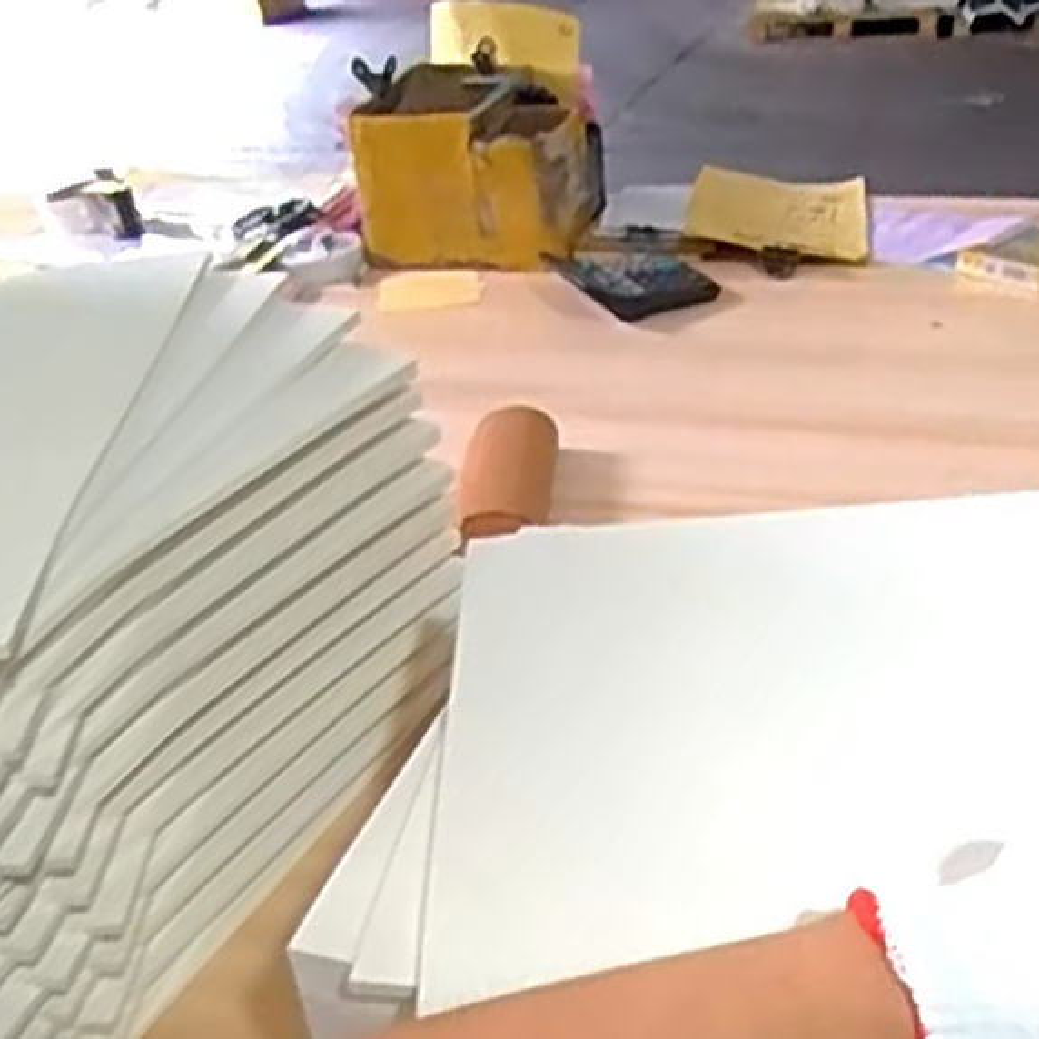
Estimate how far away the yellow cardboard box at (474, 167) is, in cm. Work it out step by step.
Edges: (351, 166), (603, 166)
Physical span ≈ 26.7 cm
Apparent span = 603 - 351 = 252 px
Focal length ≈ 1320 px
Depth = focal length * physical span / apparent span = 1320 * 26.7 / 252 = 139.9 cm
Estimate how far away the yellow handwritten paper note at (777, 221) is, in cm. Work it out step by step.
Edges: (686, 208), (870, 221)
Physical span ≈ 19.4 cm
Apparent span = sqrt((870 - 686)^2 + (221 - 208)^2) = 184 px
Depth = focal length * physical span / apparent span = 1320 * 19.4 / 184 = 139.2 cm
